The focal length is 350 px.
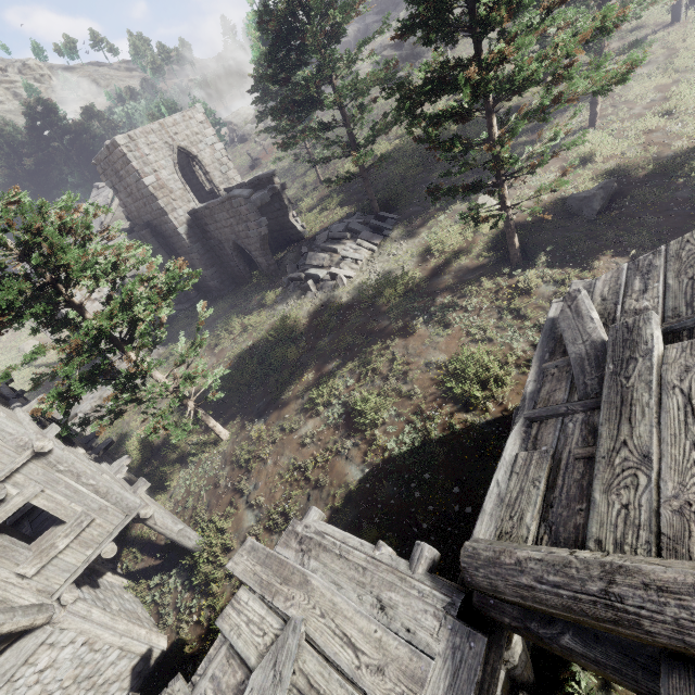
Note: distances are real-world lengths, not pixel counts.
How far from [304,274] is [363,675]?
16.6m

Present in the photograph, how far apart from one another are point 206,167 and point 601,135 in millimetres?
21066

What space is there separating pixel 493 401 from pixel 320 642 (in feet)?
22.8

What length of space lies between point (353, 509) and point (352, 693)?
571 centimetres

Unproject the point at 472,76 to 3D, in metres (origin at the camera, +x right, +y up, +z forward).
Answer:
(2.55, 5.52, 7.07)

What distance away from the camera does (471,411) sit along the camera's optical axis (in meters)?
8.96

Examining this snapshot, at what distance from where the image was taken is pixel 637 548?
249cm

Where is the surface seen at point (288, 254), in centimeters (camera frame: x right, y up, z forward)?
(-361, 567, 2122)

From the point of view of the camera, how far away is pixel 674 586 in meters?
1.91

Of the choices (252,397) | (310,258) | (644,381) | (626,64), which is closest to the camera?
(644,381)

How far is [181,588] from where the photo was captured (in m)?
9.88

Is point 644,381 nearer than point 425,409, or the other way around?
point 644,381

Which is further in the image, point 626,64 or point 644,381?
point 626,64

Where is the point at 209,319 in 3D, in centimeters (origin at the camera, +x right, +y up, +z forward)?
(-865, 173, 2170)

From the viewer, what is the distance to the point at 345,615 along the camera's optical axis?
3.56m

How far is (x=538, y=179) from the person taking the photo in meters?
15.1

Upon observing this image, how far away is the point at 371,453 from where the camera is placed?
30.5ft

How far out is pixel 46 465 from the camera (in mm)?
7242

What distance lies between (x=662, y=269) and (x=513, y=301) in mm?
6503

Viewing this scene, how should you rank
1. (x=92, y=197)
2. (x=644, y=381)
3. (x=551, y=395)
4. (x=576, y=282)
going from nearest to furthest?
(x=644, y=381) → (x=551, y=395) → (x=576, y=282) → (x=92, y=197)

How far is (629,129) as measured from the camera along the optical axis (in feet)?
49.3

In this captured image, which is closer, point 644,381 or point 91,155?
point 644,381

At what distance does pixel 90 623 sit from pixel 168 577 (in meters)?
2.83
